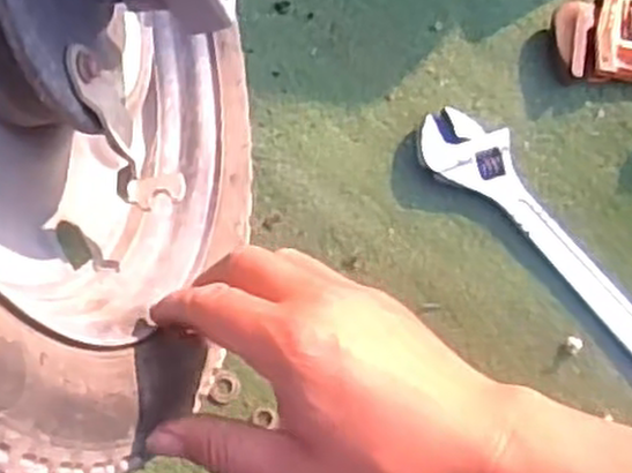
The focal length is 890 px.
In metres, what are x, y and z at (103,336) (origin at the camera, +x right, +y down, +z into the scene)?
(-0.092, 0.044, 0.378)

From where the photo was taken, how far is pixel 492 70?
0.788m

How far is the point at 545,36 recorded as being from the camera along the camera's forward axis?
2.614ft

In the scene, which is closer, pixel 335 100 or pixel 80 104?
pixel 80 104

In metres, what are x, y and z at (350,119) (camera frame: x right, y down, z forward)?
(0.028, -0.097, 0.756)

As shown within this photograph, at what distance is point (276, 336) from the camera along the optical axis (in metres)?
0.353

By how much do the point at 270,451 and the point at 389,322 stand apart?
74 mm

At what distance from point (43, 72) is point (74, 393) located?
0.425 feet

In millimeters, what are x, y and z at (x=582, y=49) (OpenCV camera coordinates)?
(225, -158, 775)

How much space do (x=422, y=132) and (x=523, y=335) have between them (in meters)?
0.187

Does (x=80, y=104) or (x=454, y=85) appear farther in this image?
(x=454, y=85)

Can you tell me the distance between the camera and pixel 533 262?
2.433 ft

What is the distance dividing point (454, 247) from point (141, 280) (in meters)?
0.349

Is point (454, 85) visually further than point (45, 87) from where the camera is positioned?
Yes

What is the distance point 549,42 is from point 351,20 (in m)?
0.174

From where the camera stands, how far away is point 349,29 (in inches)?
30.50

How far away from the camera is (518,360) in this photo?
73.0 centimetres

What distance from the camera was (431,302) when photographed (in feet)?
2.369

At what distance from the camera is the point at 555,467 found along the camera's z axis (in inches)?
13.26

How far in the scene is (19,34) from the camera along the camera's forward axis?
0.344 meters

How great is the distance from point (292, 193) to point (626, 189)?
28.8 centimetres

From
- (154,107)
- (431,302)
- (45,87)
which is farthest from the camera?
(431,302)

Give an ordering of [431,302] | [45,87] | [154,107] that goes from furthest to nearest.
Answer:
[431,302] → [154,107] → [45,87]
